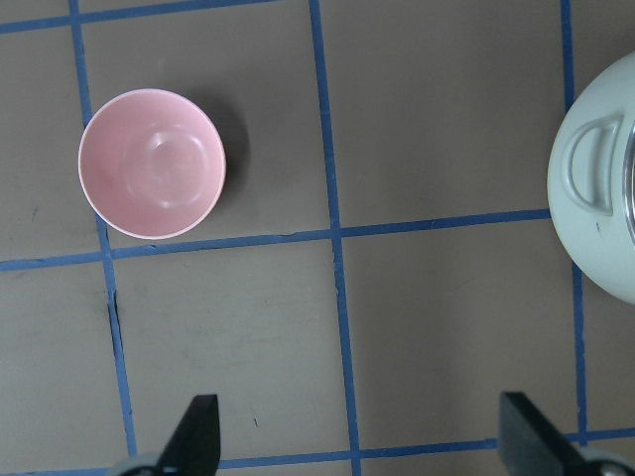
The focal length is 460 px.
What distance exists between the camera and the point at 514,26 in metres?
0.448

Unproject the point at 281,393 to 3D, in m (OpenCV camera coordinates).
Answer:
(-0.043, 0.166, 0.488)

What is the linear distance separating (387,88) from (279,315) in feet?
0.842

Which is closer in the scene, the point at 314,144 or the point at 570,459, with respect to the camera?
the point at 570,459

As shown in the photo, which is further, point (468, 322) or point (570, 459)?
point (468, 322)

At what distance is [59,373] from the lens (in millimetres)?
495

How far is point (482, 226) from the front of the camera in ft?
1.528

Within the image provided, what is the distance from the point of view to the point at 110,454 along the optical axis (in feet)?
1.643

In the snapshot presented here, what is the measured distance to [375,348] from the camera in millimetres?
481

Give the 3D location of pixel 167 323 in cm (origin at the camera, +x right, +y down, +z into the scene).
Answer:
(-16.4, 9.2, 48.6)

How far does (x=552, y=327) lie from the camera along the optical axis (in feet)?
1.549

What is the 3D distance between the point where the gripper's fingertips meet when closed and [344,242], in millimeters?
316

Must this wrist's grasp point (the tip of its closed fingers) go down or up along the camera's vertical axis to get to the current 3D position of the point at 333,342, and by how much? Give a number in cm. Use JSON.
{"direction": "down", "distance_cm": 5.2}

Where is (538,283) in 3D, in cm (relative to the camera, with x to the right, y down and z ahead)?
(22.1, 4.7, 46.9)

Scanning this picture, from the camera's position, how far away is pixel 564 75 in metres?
0.450

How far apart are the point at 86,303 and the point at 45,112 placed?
0.666ft

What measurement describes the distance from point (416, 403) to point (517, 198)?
236mm

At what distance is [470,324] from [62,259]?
0.433 metres

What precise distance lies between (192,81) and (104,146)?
107 millimetres

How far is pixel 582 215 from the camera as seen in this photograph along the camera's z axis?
39.0 centimetres

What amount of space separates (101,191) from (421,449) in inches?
16.43

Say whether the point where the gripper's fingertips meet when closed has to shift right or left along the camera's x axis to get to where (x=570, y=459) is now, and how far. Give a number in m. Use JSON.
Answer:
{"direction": "right", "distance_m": 0.048}

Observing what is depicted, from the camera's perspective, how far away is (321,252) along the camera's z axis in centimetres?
47.4

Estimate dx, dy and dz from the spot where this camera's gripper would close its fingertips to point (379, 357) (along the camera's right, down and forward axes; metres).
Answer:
(0.049, 0.068, 0.321)
